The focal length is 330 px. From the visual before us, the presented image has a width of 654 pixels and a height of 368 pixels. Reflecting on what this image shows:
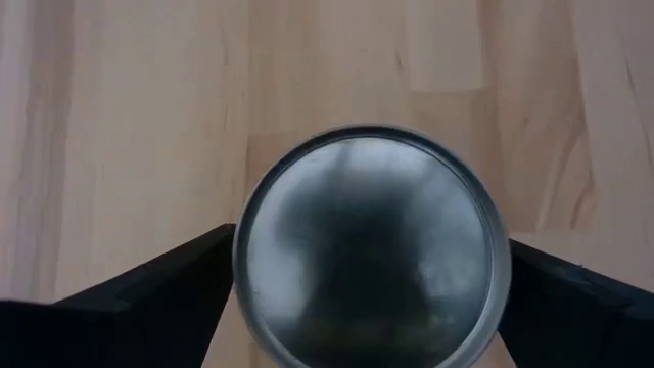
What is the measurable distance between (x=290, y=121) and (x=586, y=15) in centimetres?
17.7

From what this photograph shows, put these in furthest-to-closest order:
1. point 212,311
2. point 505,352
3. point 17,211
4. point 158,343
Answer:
point 17,211 > point 505,352 > point 212,311 > point 158,343

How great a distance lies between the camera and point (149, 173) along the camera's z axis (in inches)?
7.45

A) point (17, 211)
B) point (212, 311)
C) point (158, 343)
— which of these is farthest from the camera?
point (17, 211)

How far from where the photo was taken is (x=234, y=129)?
189 mm

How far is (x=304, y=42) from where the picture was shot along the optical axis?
19.3 cm

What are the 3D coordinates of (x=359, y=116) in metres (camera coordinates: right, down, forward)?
(0.017, -0.040, 0.185)

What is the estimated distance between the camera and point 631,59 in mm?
180

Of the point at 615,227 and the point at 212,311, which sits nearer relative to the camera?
the point at 212,311

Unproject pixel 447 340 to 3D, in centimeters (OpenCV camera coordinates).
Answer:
(2.7, 3.5, 7.5)

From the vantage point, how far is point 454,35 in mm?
188

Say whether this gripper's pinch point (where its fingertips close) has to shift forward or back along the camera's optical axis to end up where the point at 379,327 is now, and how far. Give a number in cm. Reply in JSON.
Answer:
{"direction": "back", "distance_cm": 3.3}

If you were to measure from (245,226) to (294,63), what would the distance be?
135mm

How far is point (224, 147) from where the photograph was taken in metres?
0.19

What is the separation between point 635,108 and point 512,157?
0.07m

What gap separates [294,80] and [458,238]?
5.62 inches

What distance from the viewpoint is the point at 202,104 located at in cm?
19.2

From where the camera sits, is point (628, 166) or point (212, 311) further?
point (628, 166)

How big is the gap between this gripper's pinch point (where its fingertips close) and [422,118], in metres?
0.10

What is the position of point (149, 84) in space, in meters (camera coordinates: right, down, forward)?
(-0.107, -0.061, 0.195)

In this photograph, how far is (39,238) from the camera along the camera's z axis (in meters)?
0.19

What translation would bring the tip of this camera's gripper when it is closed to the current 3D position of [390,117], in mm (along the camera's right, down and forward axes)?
(24, -58, 75)

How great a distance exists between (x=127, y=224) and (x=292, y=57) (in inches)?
5.29

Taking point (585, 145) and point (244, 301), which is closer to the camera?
point (244, 301)

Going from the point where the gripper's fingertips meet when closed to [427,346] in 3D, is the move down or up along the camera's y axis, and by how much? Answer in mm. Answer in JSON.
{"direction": "down", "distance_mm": 17}

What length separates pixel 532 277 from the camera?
7.9 centimetres

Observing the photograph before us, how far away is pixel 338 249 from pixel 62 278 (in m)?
0.19
